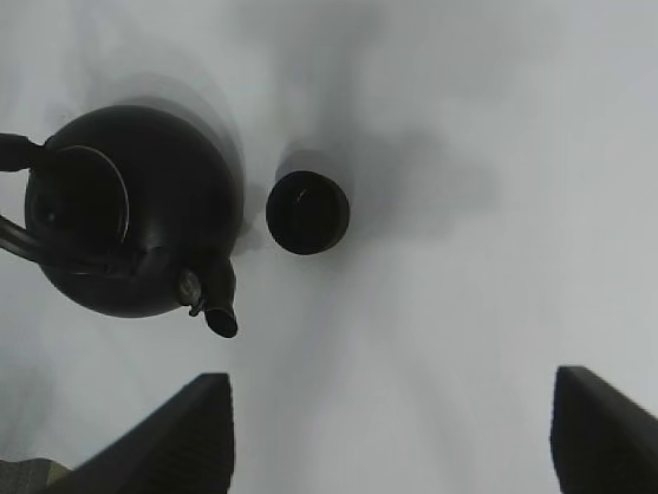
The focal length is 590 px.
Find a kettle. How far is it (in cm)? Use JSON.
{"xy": [135, 205], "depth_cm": 33.9}
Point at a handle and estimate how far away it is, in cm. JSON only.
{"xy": [19, 154], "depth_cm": 34.0}
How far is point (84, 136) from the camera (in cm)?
35.8
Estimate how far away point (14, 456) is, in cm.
48.4
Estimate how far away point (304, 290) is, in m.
0.40
